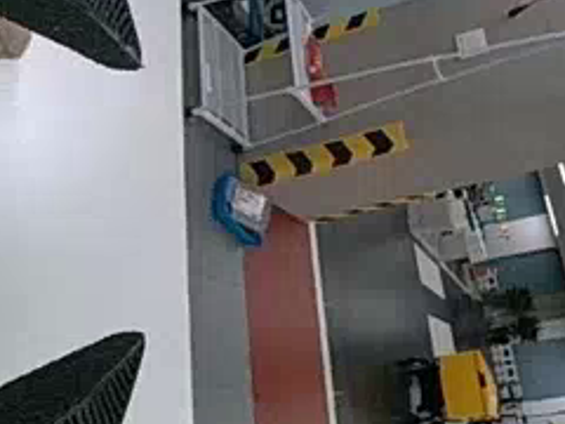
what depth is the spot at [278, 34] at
263.0 cm.

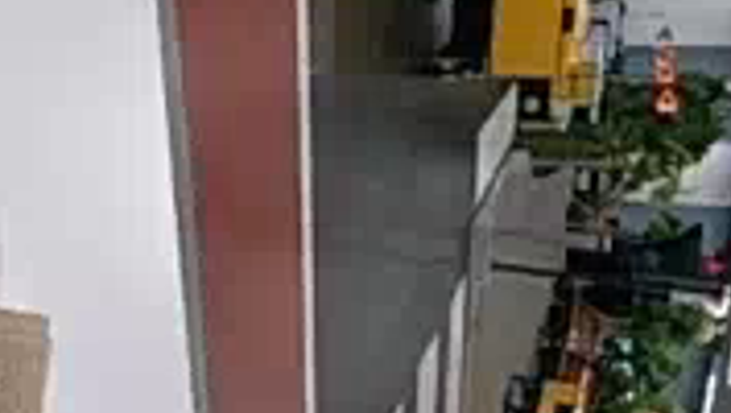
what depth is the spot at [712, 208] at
1327.9 cm.

